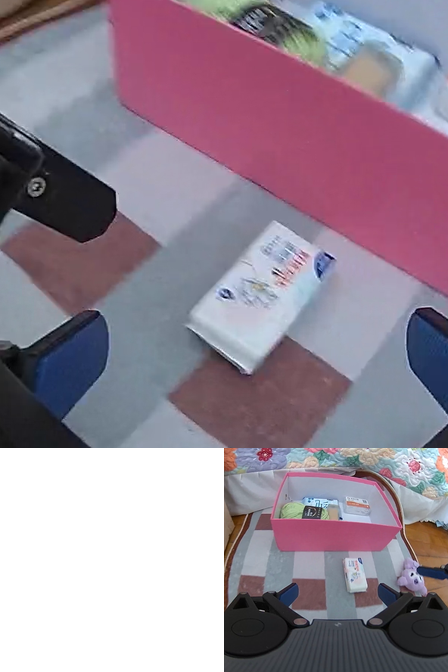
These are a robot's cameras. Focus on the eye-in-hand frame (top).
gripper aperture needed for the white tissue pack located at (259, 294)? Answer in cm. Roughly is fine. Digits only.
4
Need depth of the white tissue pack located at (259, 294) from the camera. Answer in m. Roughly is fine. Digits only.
0.28
